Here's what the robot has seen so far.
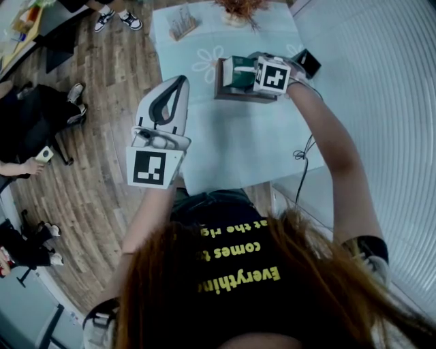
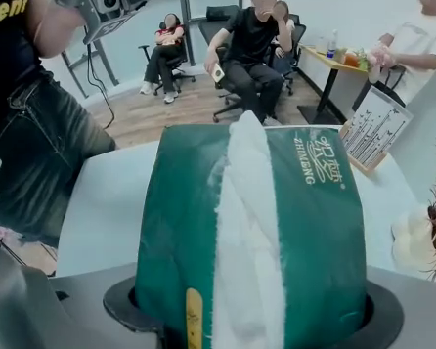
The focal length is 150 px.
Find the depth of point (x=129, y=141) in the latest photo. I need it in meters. 1.57 meters
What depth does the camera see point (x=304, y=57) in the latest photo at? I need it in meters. 1.76 meters
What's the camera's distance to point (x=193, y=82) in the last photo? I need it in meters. 2.14 meters
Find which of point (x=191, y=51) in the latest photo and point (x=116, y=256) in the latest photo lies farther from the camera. Point (x=191, y=51) in the latest photo
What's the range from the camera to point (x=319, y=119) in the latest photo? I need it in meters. 1.33 meters
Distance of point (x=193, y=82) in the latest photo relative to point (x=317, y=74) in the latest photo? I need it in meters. 1.82 meters
